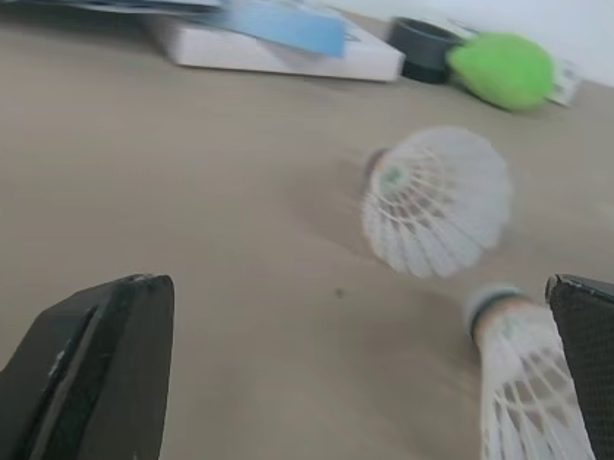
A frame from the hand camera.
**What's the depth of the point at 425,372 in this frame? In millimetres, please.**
Maybe 172 mm.

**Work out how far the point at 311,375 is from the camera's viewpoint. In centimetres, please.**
Close to 16.0 cm.

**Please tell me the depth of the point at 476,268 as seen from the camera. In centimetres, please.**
Close to 22.2 cm.

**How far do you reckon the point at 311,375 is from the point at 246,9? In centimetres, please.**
approx 28.4 cm

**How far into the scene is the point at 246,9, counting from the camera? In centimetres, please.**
Somewhere near 37.3 cm.

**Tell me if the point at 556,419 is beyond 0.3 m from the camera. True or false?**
false

